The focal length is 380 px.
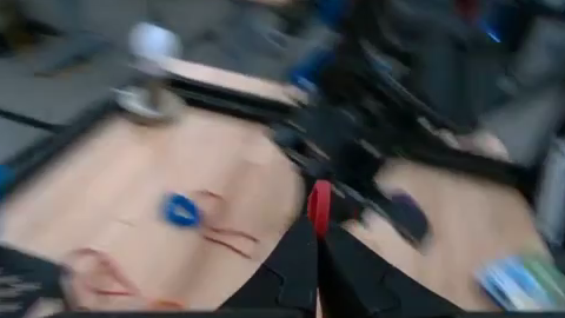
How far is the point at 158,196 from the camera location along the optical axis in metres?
0.53

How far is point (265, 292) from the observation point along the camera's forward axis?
64 mm

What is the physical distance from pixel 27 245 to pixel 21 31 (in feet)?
9.38

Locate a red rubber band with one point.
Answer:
[319, 204]

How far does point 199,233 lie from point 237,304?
0.44m

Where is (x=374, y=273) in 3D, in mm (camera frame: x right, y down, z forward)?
(17, 22, 71)

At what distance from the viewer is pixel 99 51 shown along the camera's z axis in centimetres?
283.9

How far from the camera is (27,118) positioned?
2.06m

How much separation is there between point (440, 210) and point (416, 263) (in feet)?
0.43

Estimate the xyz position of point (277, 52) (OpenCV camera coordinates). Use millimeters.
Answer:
(-42, -848, 3076)

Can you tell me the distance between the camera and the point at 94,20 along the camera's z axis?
10.756 feet

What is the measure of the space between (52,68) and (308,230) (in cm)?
290.8

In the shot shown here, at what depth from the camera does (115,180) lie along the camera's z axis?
53.8 centimetres

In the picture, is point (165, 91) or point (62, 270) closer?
point (62, 270)

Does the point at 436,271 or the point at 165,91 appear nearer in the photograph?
the point at 436,271

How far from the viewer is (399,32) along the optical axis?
0.34m

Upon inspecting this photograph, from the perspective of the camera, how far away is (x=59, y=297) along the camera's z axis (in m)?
0.27

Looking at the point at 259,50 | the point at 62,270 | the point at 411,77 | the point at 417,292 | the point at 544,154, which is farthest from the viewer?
the point at 259,50
